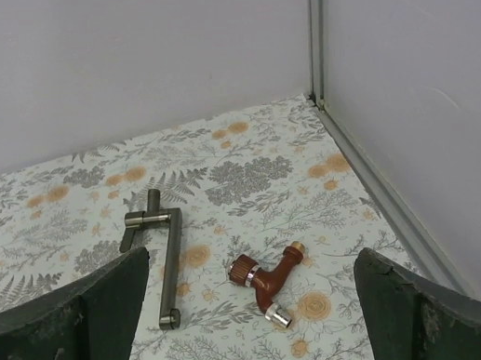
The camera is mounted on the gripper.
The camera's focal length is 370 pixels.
What is the depth gap between the gripper fingertips and the brown faucet, along the approach direction only?
A: 64.6 cm
B: 7.2 cm
C: 15.0 cm
D: 31.1 cm
C
If I wanted my jaws lined up with the brown faucet, how far would I slide sideways?
left by 0.9 cm
